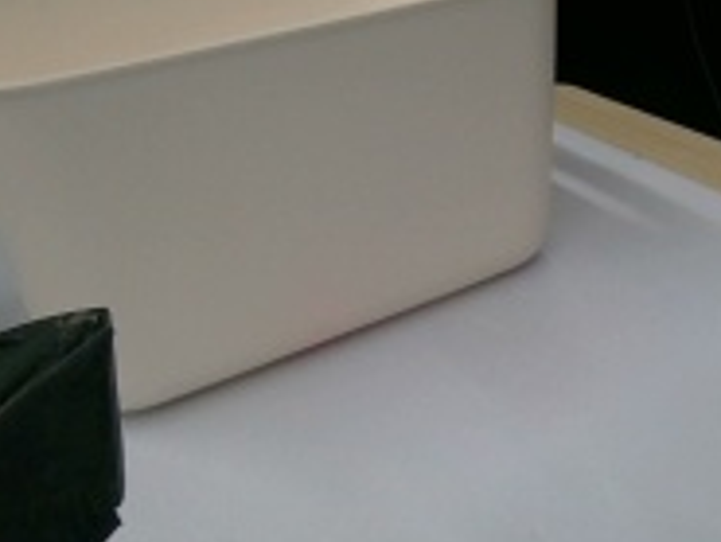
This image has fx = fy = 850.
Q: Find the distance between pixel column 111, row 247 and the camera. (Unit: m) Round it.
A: Roughly 0.32 metres from the viewpoint.
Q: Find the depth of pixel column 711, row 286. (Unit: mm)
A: Close to 386 millimetres.
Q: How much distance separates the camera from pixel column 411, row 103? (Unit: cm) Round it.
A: I'd say 34 centimetres.
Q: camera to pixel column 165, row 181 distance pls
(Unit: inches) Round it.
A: 12 inches from the camera.
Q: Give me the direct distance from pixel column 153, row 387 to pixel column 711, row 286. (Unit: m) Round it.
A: Somewhere around 0.25 metres.
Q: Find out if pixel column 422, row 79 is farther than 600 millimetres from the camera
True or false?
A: False.
